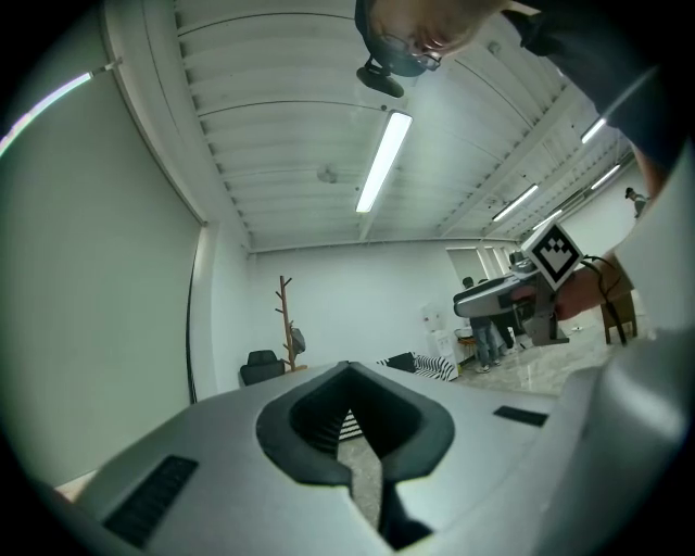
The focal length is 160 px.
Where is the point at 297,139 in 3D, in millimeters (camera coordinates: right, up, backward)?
(-529, 1475, -1399)

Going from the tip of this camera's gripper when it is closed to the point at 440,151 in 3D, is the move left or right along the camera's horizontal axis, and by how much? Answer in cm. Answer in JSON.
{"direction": "right", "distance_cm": 127.2}

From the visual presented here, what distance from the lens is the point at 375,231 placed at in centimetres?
341.3

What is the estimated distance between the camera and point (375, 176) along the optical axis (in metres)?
1.582

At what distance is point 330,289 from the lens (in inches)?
116.15

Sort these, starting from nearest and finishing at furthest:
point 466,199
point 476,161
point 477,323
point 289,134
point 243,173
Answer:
1. point 289,134
2. point 243,173
3. point 476,161
4. point 477,323
5. point 466,199

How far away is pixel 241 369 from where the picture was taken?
165.8cm

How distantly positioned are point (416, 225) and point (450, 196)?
100.6 centimetres

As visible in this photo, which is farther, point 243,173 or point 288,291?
point 288,291

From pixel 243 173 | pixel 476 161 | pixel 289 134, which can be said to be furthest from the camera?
pixel 476 161

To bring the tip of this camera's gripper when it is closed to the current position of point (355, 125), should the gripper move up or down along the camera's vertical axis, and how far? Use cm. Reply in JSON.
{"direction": "up", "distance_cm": 166.7}

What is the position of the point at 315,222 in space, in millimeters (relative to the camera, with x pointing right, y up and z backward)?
(-552, 990, -2782)

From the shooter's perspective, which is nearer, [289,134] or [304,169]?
[289,134]

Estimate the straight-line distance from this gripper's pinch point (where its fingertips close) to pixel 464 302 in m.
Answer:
0.195

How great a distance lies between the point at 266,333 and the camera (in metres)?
2.435

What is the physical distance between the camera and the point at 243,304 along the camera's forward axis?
7.552 ft

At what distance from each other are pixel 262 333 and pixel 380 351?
2040mm

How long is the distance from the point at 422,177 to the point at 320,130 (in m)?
1.672

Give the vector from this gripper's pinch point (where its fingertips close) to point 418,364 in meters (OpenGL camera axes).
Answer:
(1.292, -1.512, -2.525)

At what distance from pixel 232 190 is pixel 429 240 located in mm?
4296

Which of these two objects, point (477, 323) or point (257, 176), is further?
point (477, 323)

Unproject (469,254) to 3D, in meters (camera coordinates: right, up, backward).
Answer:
(3.871, 0.740, -4.447)

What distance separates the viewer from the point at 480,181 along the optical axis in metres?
2.292

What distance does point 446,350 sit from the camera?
269.4 cm

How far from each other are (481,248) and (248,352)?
270.22 inches

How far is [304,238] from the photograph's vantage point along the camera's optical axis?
298.7 centimetres

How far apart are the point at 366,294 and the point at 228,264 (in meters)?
2.320
